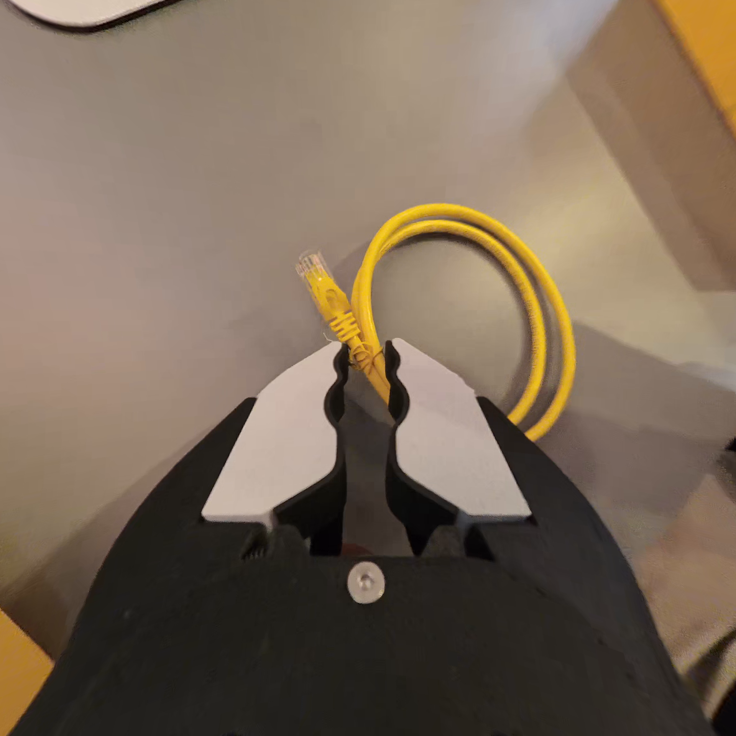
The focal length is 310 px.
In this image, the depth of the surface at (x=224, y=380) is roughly 0.147m.
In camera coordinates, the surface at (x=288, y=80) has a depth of 0.169m.
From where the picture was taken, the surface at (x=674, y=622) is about 0.211m away.
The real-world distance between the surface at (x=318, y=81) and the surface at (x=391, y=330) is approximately 0.146m.
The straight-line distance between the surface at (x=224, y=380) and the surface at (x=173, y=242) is 0.071m.
